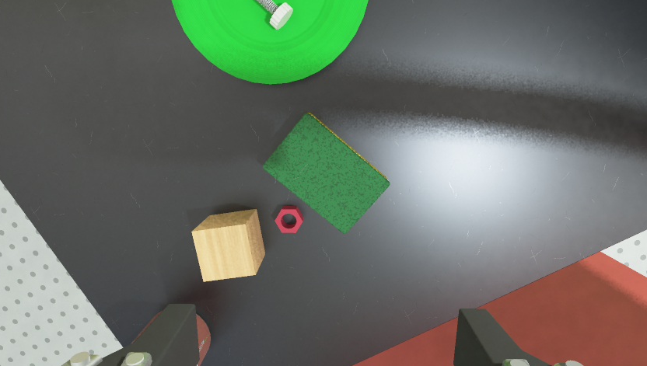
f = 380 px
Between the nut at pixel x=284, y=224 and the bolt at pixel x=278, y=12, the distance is 0.21 m.
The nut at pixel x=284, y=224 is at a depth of 0.40 m.
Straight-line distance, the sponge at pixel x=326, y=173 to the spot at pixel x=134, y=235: 0.23 m.
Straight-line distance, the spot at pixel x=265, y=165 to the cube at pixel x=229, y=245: 0.08 m.
